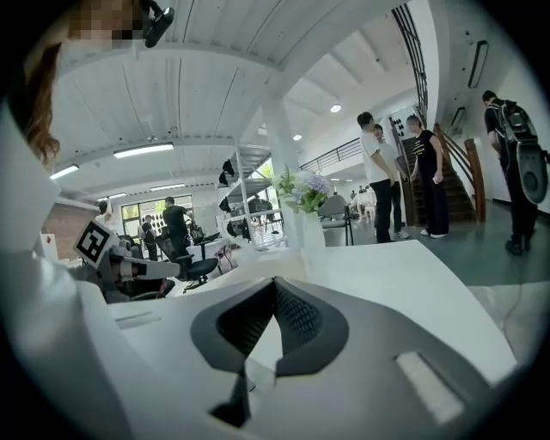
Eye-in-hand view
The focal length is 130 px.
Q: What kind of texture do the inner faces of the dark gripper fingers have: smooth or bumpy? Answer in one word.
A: Bumpy
Q: Which is closest to the camera between the spot at pixel [187, 244] and the point at [387, 270]?
A: I'd say the point at [387, 270].
Q: What's the camera depth reading for the spot at pixel [314, 186] in meters?
A: That's 0.35 m.
Q: Depth of the spot at pixel [282, 180] from the viewer in meters?
A: Depth: 0.43 m.
Q: Say the depth of the spot at pixel [263, 205]. In meters, please.
A: I'd estimate 2.01 m.
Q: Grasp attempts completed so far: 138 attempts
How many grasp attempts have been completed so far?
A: So far, 138 attempts have been completed.
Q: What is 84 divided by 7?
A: 84 divided by 7 is 12.
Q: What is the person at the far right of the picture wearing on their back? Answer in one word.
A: Backpack
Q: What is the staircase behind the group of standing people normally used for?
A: Walking between floors
